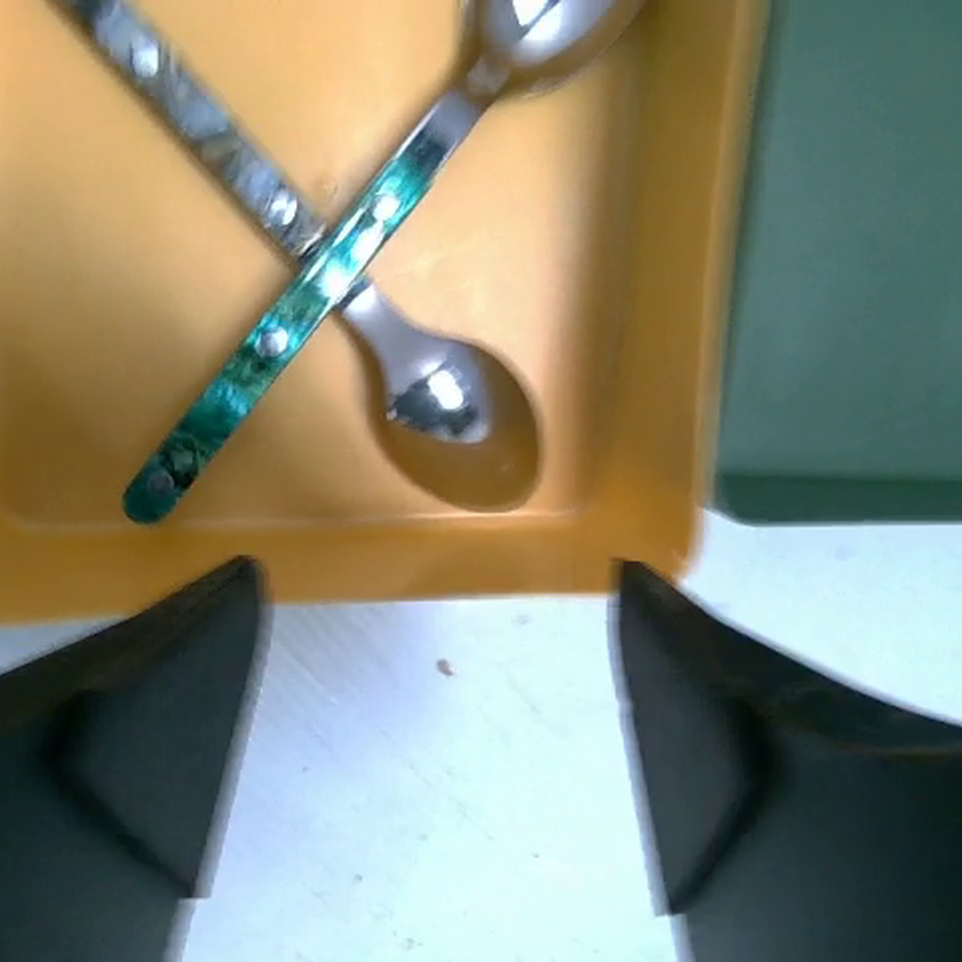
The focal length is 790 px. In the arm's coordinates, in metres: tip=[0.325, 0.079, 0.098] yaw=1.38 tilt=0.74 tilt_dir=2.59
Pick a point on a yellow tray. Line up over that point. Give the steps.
Yellow tray: at (71, 279)
Spot straight below the gripper: (355, 487)
Offset right in the image: about -0.073 m
Offset up in the image: about 0.059 m
Image right, in the arm's axes = (cos(yaw), sin(yaw)) = (cos(1.38), sin(1.38)) = (0.190, 0.982)
Image up, in the arm's axes = (-sin(yaw), cos(yaw)) = (-0.982, 0.190)
Move = offset right * image right + offset up * image up = -0.073 * (0.190, 0.982) + 0.059 * (-0.982, 0.190) = (-0.072, -0.060) m
Target = tip + move = (0.325, 0.079) + (-0.072, -0.060) = (0.253, 0.019) m
Length of the move = sqrt((-0.072)^2 + (-0.060)^2) = 0.094 m
Lined up before the move (within 0.02 m)? 0.094 >= 0.02, so no
